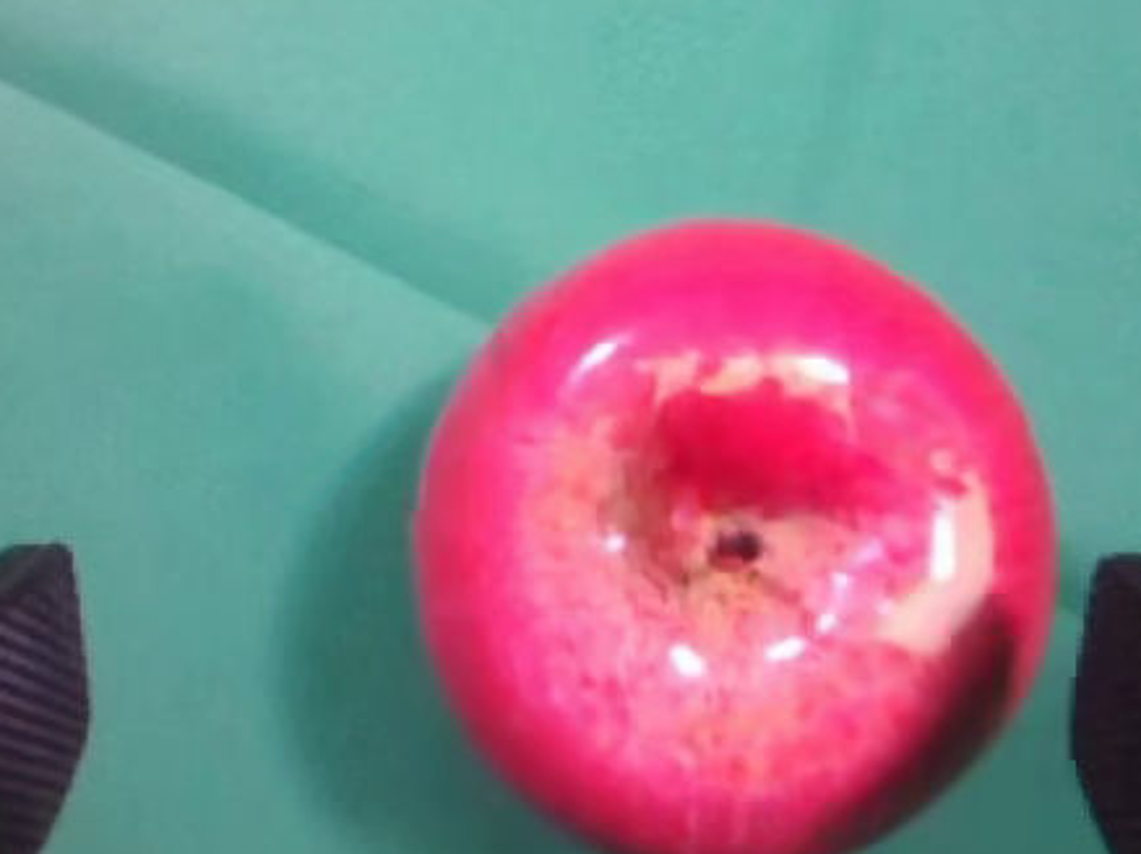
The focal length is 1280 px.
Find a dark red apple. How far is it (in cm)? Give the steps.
Pixel: (735, 535)
Edge pixels: (504, 324), (955, 775)
Span in pixels = sqrt((955 - 504)**2 + (775 - 324)**2) = 638 px
Real span ~ 6.8 cm
Depth = focal length * real span / span in pixels = 1280 * 6.8 / 638 = 13.6 cm
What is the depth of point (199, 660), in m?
0.200
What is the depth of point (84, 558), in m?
0.201
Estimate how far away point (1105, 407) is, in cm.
20.5
